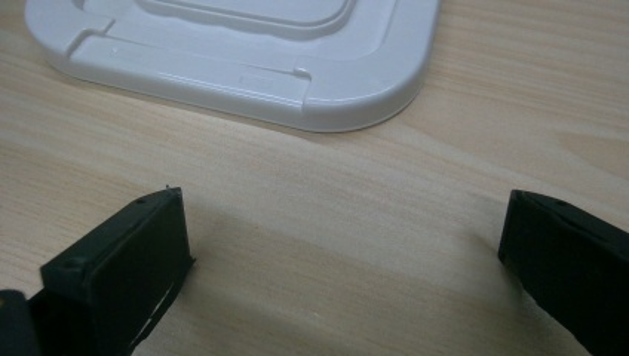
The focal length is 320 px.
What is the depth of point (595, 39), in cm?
13.8
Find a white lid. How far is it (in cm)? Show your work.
Pixel: (310, 64)
Opposite edges: (54, 66), (425, 66)
Size in pixels = 425 - 54 = 371 px
Actual size ~ 14.5 cm
Depth = focal length * actual size / size in pixels = 320 * 14.5 / 371 = 12.5 cm
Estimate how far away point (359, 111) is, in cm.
11.1
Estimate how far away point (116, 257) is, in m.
0.056
